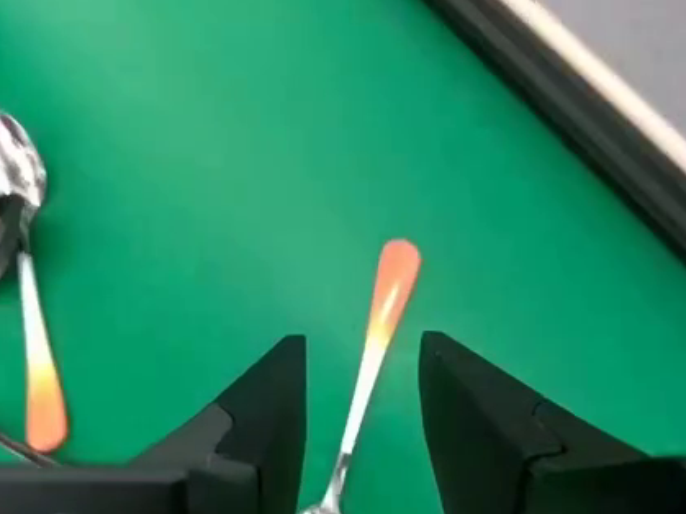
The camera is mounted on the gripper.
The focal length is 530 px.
From the camera's point of view, which is nearer: pixel x=43, y=475 or pixel x=595, y=216? Pixel x=43, y=475
What's the distance from my viewpoint to pixel x=593, y=372, in centimetres? 23.4cm
I want to know how far pixel x=600, y=238 is from the camera. Give it in centimetres. 25.1cm
Where along the depth axis is pixel x=405, y=282, counting from the camera, in centimetres? 24.9cm
Give me the depth of pixel x=483, y=184. Give it in centimetres. 26.2cm
how far between pixel x=483, y=184 and pixel x=221, y=143
Give it in centimetres. 13.4cm
From where this photo was taken, how far away is pixel x=221, y=143, in centimetres? 27.6cm
